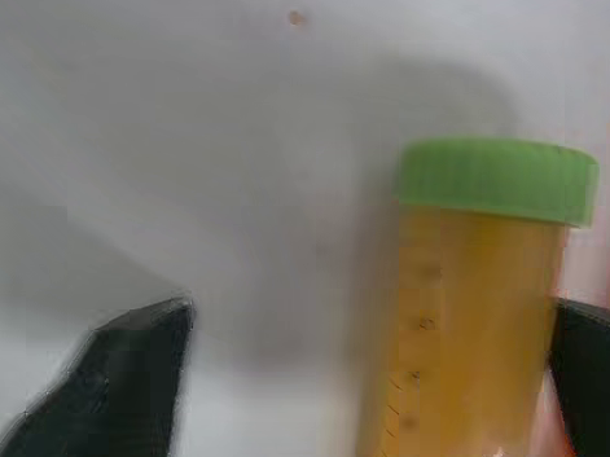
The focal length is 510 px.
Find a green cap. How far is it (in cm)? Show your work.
Location: (492, 176)
Edges: (401, 164), (594, 188)
Apparent size = sqrt((594 - 401)^2 + (188 - 164)^2) = 194 px
Actual size ≈ 3.4 cm
Distance from the camera = focal length * actual size / apparent size = 510 * 3.4 / 194 = 8.9 cm
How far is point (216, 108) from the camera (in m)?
0.101
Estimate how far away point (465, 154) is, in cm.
8.5
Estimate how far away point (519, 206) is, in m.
0.083
